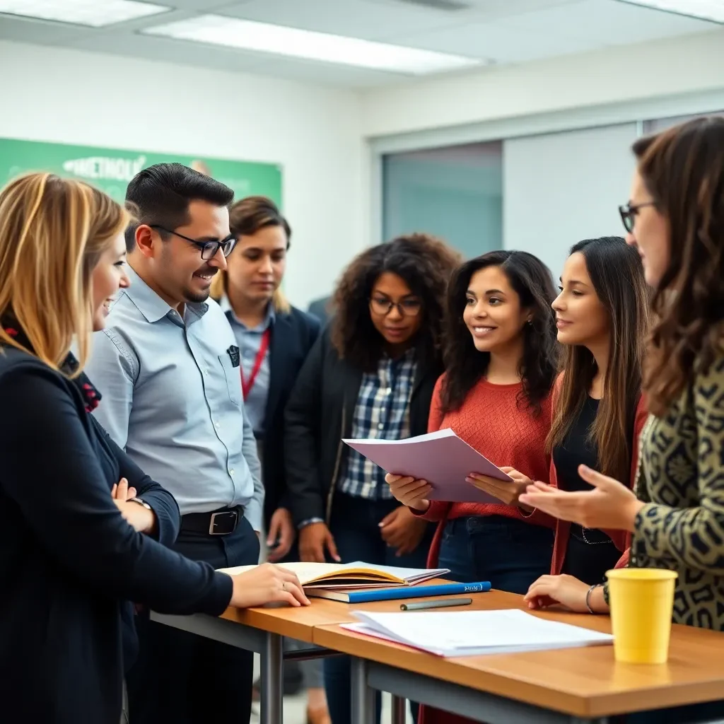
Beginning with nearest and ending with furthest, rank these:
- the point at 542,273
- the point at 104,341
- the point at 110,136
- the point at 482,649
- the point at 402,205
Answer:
the point at 482,649 < the point at 104,341 < the point at 542,273 < the point at 110,136 < the point at 402,205

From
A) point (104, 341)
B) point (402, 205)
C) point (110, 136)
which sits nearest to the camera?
point (104, 341)

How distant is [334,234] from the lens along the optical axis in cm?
675

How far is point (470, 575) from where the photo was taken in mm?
2918

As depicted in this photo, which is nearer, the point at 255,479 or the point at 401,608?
the point at 401,608

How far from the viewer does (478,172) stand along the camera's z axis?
6.45 meters

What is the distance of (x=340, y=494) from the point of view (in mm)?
3539

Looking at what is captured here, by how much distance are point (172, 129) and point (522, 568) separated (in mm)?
3851

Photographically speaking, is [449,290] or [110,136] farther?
[110,136]

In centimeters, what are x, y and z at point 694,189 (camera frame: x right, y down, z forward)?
(50, -26, 177)

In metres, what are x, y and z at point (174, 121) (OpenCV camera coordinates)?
(-0.96, -1.24, 6.04)

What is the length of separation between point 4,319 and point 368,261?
191 cm

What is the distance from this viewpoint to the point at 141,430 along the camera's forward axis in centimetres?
269

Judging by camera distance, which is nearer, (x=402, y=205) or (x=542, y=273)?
(x=542, y=273)

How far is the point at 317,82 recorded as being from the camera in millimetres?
6555

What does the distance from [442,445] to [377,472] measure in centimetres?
105

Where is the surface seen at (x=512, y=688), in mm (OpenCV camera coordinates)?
(210, 456, 1636)

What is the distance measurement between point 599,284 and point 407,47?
10.8ft

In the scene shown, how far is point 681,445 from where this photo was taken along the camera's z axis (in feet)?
5.89

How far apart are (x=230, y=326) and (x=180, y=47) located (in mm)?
2832

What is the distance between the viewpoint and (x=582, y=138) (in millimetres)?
5867

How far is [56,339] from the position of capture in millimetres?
1805

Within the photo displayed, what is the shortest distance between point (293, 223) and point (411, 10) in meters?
1.86
